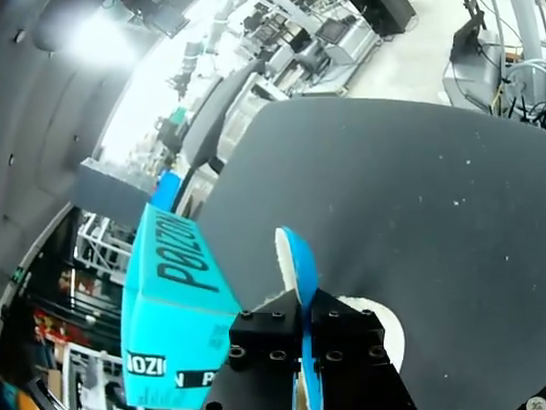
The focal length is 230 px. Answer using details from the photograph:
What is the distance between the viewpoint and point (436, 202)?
16.2 centimetres

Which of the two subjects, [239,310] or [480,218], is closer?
[480,218]

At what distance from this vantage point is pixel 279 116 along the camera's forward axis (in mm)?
484

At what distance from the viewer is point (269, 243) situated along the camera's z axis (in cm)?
32.8

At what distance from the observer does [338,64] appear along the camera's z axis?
1.70m

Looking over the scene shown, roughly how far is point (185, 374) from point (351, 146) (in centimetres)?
42.4

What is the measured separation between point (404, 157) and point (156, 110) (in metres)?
5.51

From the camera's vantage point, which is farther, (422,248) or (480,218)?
(422,248)

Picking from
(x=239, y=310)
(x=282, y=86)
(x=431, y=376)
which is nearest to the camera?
(x=431, y=376)

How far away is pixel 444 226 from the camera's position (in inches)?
5.89

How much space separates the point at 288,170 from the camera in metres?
0.36

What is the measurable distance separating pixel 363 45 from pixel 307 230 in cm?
192.7

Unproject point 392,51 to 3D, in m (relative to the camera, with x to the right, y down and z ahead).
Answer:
(0.904, -1.250, 1.358)

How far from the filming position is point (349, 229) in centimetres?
22.9

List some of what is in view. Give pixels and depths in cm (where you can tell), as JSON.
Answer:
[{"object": "shoe", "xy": [393, 336], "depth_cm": 14.2}, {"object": "blue insole", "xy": [296, 263]}]

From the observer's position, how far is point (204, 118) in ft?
5.13

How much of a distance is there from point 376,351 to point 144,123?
5.68 meters

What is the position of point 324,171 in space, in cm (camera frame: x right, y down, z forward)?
(6.7, -4.4, 29.6)
